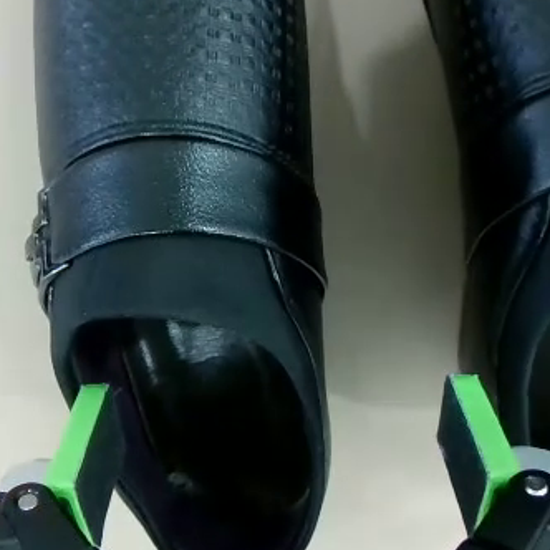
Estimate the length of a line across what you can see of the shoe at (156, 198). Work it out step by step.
Real size: about 7.1 cm
Edges: (41, 201), (316, 196)
Size in the image = sqrt((316 - 41)^2 + (201 - 196)^2) = 275 px
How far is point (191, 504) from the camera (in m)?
0.166
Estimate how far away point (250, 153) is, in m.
0.137
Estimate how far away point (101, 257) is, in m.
0.129
